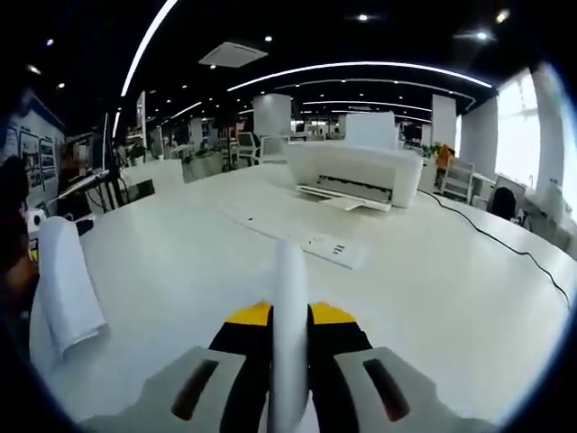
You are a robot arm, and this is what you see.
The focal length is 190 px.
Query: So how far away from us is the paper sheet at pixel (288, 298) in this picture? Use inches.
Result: 4.1
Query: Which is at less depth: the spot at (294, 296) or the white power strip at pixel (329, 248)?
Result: spot at (294, 296)
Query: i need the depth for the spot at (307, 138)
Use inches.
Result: 135.5
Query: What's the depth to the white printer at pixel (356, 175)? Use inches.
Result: 20.8
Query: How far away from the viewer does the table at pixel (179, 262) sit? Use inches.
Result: 10.4
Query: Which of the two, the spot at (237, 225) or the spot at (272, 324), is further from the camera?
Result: spot at (237, 225)
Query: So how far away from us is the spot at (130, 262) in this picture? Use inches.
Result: 9.7
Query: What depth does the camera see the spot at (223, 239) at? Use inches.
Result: 13.1
